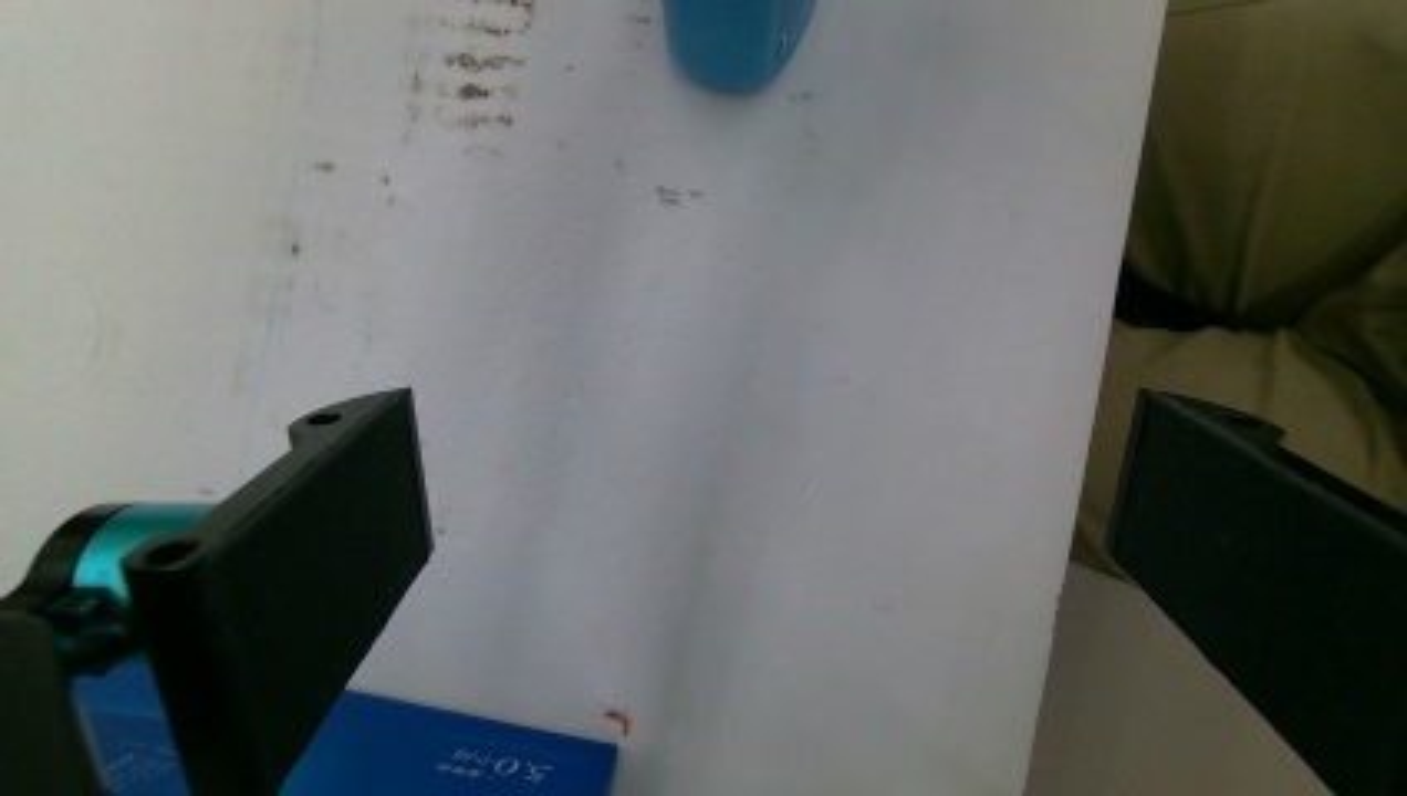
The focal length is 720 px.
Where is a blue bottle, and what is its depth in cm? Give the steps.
Pixel: (735, 38)
Edges: (671, 46), (794, 46)
Apparent size = 794 - 671 = 123 px
Actual size ≈ 4.1 cm
Depth = focal length * actual size / apparent size = 720 * 4.1 / 123 = 24.0 cm
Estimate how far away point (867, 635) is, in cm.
25.4
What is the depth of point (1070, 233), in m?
0.254
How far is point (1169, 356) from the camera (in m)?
0.417
